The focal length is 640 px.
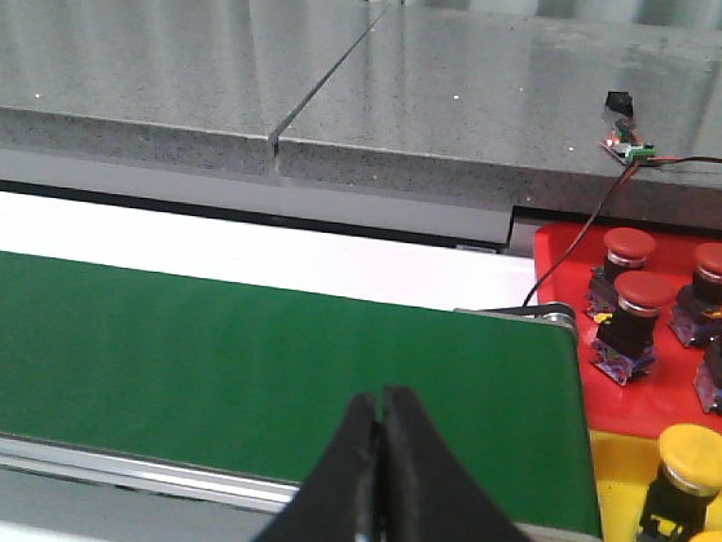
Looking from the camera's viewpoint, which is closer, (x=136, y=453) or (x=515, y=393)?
(x=136, y=453)

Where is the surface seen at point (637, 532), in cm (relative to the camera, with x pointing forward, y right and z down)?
(33.7, 14.6, 13.8)

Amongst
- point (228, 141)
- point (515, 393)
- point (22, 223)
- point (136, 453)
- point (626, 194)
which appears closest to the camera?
point (136, 453)

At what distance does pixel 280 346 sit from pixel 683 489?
22.4 centimetres

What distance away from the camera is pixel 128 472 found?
31.1cm

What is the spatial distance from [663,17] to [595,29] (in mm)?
204

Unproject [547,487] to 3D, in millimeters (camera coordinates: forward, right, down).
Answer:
(299, 88, 101)

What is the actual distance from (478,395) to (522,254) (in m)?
0.29

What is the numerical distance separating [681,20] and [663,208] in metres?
0.73

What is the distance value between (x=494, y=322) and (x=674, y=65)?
0.62 m

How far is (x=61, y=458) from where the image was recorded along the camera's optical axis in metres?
0.32

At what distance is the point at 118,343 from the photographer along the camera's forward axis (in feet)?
1.23

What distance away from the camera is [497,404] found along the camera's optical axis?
0.34 m

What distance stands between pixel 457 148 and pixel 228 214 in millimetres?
241

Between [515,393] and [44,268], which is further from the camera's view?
[44,268]

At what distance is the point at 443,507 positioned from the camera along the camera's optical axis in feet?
0.25

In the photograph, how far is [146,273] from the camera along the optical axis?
17.11 inches

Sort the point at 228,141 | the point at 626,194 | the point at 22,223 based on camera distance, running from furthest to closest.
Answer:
the point at 22,223 → the point at 228,141 → the point at 626,194

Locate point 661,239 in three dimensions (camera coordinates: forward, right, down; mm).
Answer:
(555, 263, -27)

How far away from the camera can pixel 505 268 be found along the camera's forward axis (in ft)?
1.92

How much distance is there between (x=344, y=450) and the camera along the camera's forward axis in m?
0.09

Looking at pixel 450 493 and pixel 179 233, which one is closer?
pixel 450 493

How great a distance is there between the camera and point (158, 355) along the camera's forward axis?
1.209 ft
